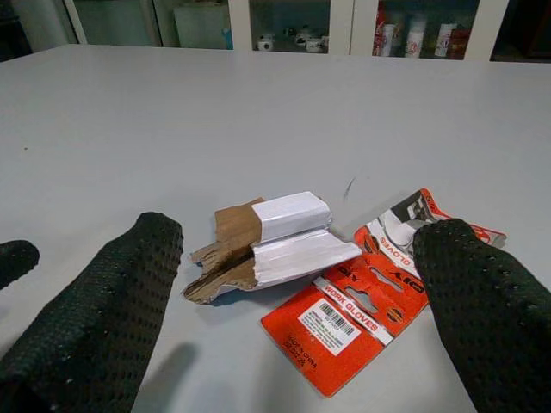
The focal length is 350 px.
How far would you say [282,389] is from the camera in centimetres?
16.7

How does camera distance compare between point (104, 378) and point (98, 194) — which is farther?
point (98, 194)

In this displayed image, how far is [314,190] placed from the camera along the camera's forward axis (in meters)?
0.289

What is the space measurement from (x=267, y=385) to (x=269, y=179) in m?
0.178

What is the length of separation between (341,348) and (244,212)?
4.38 inches

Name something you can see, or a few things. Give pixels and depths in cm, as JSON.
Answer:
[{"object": "red glove wrapper", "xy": [356, 315], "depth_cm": 19.6}]

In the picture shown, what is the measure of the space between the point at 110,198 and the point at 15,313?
11.8cm

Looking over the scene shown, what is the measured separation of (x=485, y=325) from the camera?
71 millimetres

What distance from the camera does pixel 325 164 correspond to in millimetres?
322

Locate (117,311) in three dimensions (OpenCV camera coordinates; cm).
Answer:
(-2.9, 2.0, 6.4)

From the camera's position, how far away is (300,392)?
0.165 m

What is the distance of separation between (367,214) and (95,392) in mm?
228

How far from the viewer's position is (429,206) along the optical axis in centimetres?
25.0

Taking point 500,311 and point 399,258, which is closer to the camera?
point 500,311

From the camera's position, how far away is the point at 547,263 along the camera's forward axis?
8.63 inches

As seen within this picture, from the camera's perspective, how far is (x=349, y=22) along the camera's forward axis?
0.911 meters

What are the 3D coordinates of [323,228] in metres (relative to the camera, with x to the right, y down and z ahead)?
(0.033, 0.018, 0.240)

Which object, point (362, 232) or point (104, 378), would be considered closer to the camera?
point (104, 378)
